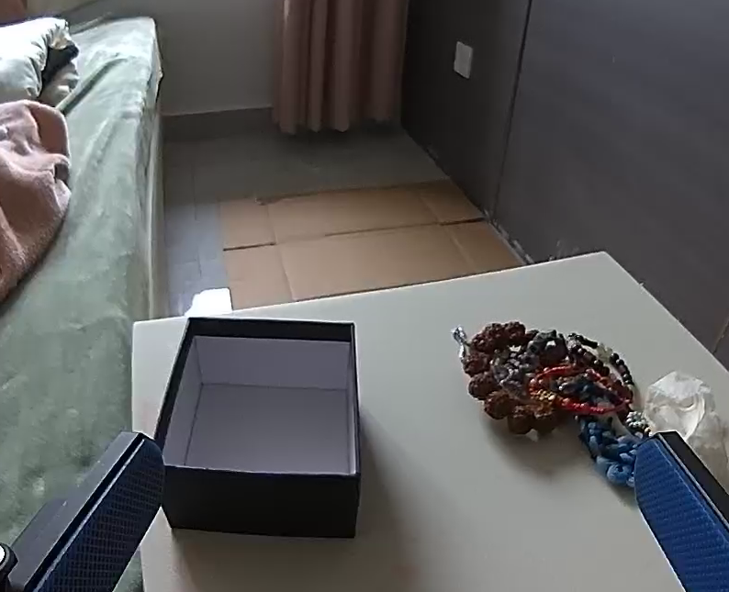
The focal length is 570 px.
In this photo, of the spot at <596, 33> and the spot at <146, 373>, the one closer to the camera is the spot at <146, 373>.
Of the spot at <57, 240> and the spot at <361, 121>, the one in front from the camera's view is the spot at <57, 240>.
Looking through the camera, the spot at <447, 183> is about 1624 mm away.
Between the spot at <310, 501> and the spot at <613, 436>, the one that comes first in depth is the spot at <310, 501>.
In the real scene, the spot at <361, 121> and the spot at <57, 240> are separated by 1464 mm, point to point.
